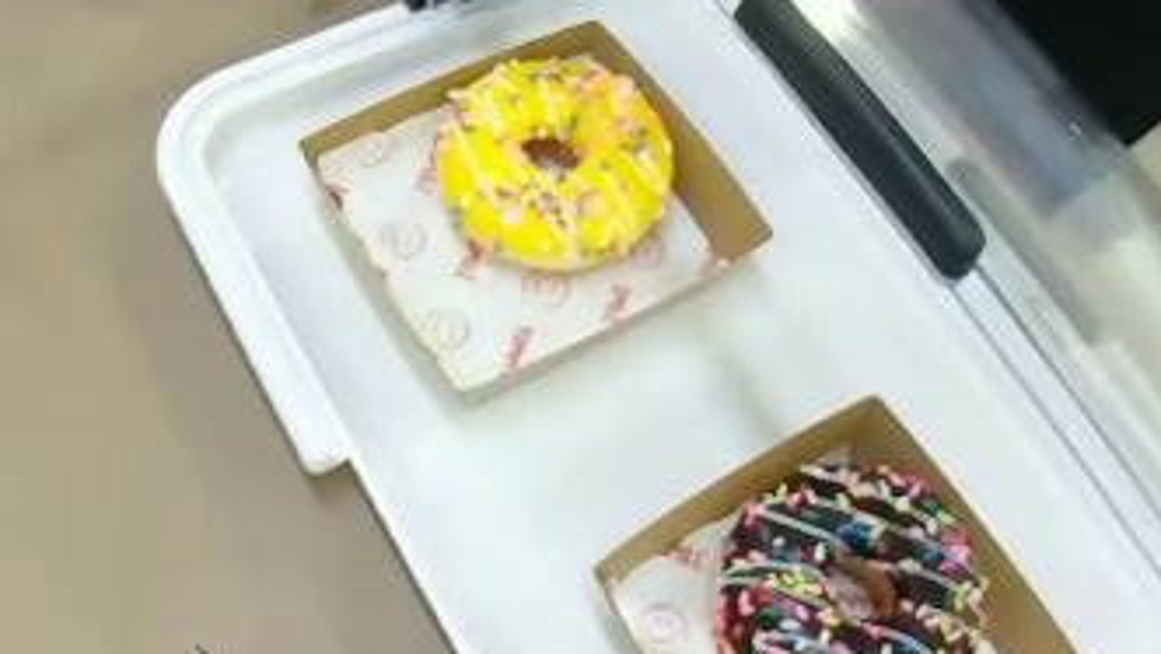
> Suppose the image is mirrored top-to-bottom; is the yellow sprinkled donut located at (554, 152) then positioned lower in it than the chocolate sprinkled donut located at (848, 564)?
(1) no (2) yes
(2)
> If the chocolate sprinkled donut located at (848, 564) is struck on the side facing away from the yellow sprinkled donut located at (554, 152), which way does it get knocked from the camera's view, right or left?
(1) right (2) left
(2)
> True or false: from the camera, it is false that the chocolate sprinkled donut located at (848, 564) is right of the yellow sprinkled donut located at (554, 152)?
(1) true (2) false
(2)
